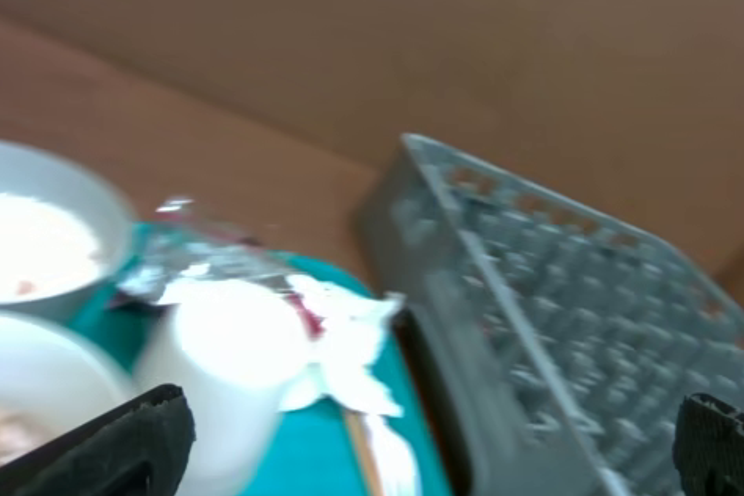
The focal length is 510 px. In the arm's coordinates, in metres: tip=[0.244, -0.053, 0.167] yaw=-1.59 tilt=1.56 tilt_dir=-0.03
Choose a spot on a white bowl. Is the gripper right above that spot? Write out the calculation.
White bowl: at (10, 358)
Going straight down, the gripper lands: below the image
Gap right in the image ≈ -0.111 m
Gap up in the image ≈ 0.086 m
Image right, in the arm's axes = (cos(yaw), sin(yaw)) = (cos(-1.59), sin(-1.59)) = (-0.019, -1.000)
Image up, in the arm's axes = (-sin(yaw), cos(yaw)) = (1.000, -0.019)
Move = gap right · image right + gap up · image up = -0.111 · (-0.019, -1.000) + 0.086 · (1.000, -0.019) = (0.088, 0.109) m
Target = tip + move = (0.244, -0.053) + (0.088, 0.109) = (0.332, 0.056) m
Distance to move = √(0.088² + 0.109²) = 0.140 m
Lined up (within 0.02 m)? 0.140 ≥ 0.02, so no
